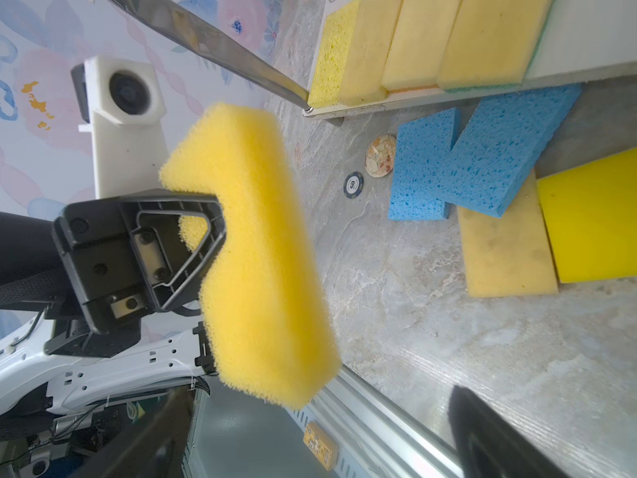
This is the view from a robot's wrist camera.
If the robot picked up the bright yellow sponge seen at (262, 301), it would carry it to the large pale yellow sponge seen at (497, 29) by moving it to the right in the frame.
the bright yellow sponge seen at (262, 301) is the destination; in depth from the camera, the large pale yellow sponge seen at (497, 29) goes closer
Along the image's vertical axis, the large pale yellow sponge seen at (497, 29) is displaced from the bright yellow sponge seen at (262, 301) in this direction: up.
